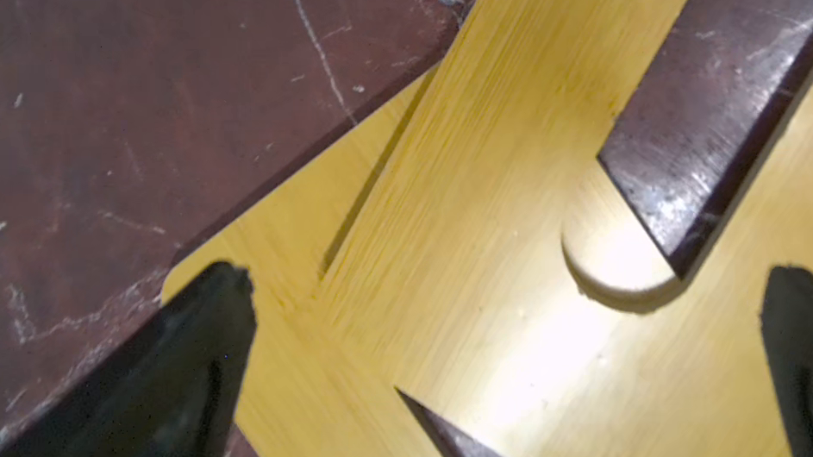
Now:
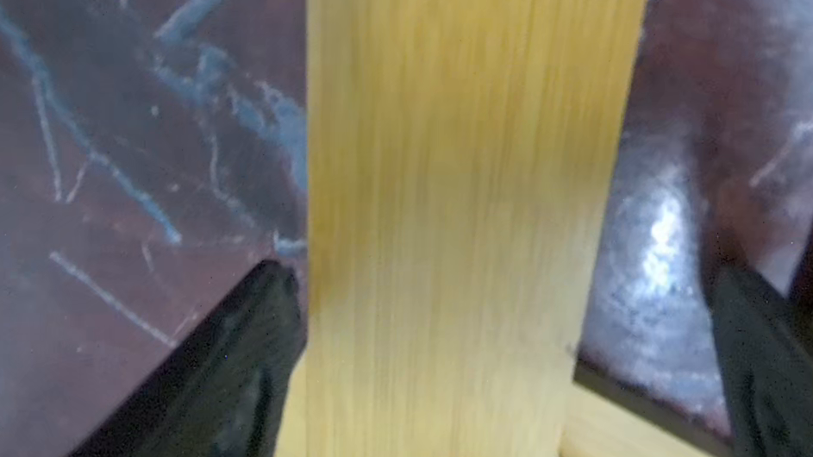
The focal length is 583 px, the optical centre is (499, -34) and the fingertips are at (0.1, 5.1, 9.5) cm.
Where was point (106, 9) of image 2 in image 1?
out of view
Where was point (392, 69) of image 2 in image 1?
out of view
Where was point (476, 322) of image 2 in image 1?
[564, 73]
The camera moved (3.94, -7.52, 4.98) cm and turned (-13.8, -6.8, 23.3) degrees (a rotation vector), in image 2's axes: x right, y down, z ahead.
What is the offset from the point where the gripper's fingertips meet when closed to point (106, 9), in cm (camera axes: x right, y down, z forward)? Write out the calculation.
Match in image 1: out of view, so can't triangulate
Estimated depth ≈ 9.3 cm
Right of the camera = (x - centre x) * depth / focal length = (106 - 499) * 9.3 / 583 = -6.3 cm
Down from the camera = (y - centre y) * depth / focal length = (9 - (-34)) * 9.3 / 583 = 0.7 cm
From the fingertips = (right, down, depth) - fingertips = (-6.3, 0.7, 9.3) - (0.1, 5.1, 9.5) = (-6.4, -4.4, -0.2) cm
Between the fingers? no
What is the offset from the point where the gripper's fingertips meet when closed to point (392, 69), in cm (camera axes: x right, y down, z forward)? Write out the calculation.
Match in image 1: out of view, so can't triangulate
Estimated depth ≈ 8.6 cm
Right of the camera = (x - centre x) * depth / focal length = (392 - 499) * 8.6 / 583 = -1.6 cm
Down from the camera = (y - centre y) * depth / focal length = (69 - (-34)) * 8.6 / 583 = 1.5 cm
From the fingertips = (right, down, depth) - fingertips = (-1.6, 1.5, 8.6) - (0.1, 5.1, 9.5) = (-1.7, -3.6, -0.9) cm
Between the fingers? no
